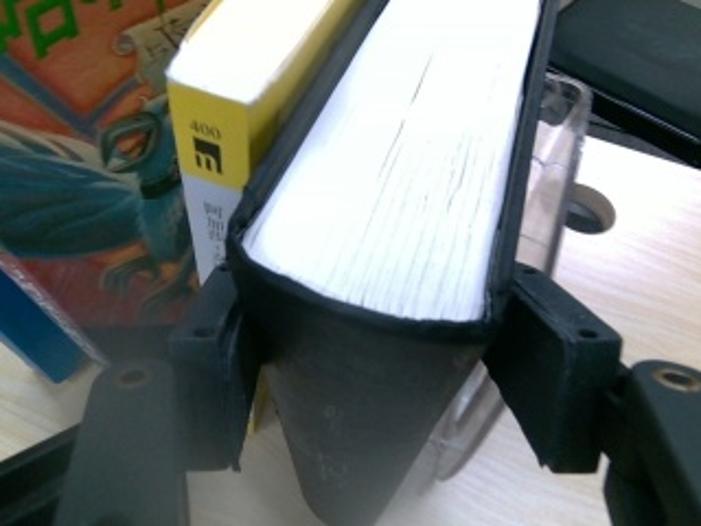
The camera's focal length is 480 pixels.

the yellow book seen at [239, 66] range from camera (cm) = 9.7
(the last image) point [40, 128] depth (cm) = 12.1
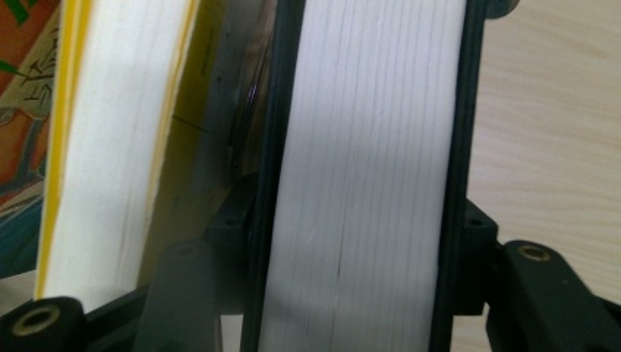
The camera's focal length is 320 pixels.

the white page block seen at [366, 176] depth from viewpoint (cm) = 6.5
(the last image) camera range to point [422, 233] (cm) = 6.5
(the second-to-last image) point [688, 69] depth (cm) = 86.4
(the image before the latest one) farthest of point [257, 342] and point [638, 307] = point [638, 307]
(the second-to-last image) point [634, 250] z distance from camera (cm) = 34.2
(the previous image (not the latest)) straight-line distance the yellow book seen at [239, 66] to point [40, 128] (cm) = 6.4
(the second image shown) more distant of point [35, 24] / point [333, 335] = point [35, 24]
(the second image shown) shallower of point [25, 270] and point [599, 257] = point [25, 270]
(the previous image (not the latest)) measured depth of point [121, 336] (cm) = 18.4
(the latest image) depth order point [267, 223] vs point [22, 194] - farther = point [22, 194]
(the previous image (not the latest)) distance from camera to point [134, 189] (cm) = 15.9
